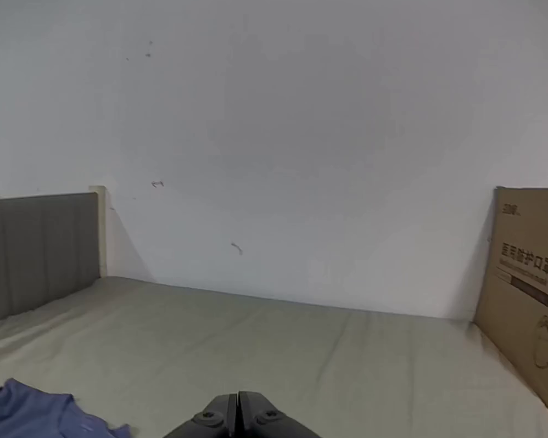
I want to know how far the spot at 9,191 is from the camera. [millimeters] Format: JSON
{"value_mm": 1295}
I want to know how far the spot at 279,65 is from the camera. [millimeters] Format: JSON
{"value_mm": 1051}
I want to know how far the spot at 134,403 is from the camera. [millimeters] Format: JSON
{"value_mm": 449}
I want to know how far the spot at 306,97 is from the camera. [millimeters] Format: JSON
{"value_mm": 1047}
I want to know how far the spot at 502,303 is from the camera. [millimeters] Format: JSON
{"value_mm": 816}
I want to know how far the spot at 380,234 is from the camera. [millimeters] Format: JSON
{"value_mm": 1046}
